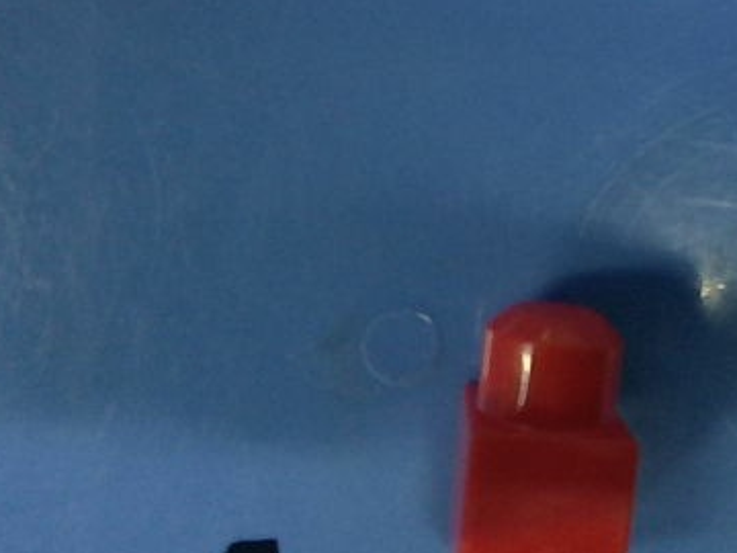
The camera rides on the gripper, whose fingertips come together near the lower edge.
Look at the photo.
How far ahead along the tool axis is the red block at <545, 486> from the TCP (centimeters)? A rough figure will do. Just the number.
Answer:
1
